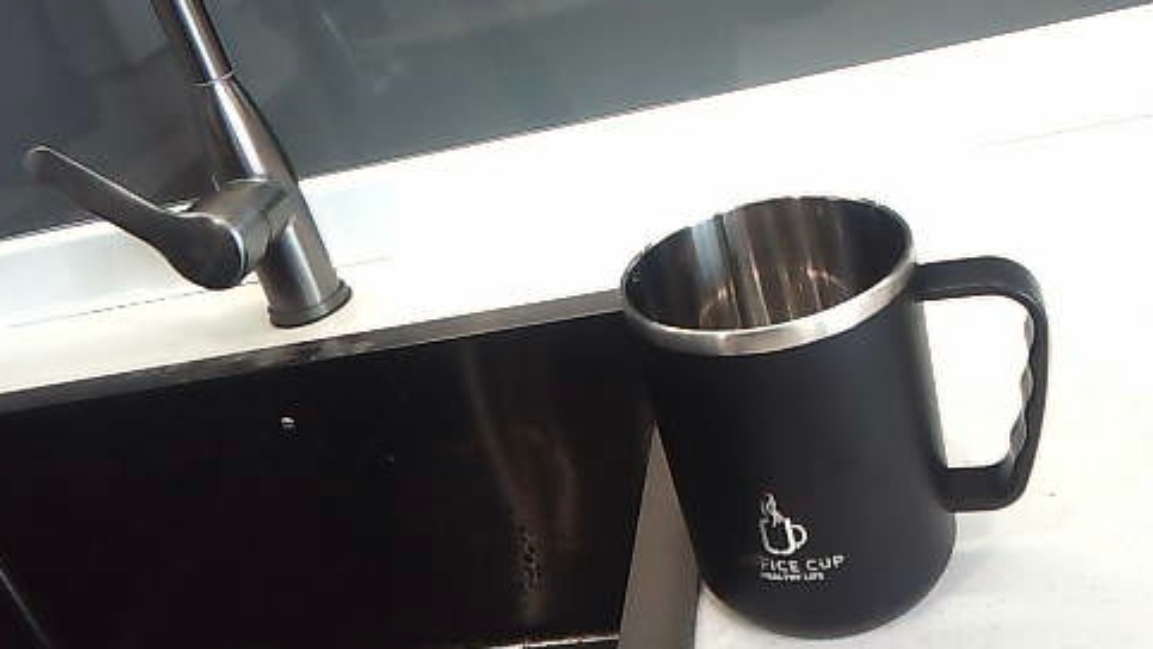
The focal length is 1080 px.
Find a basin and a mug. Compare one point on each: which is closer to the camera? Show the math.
Basin: at (266, 602), depth ≈ 62.7 cm
Mug: at (843, 487), depth ≈ 29.0 cm
Comparison: 29.0 < 62.7
Closer: mug
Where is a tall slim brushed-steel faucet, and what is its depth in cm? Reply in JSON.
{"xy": [254, 225], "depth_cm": 56.0}
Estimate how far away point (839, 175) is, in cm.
61.7
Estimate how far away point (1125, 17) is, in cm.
56.6
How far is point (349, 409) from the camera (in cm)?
56.4
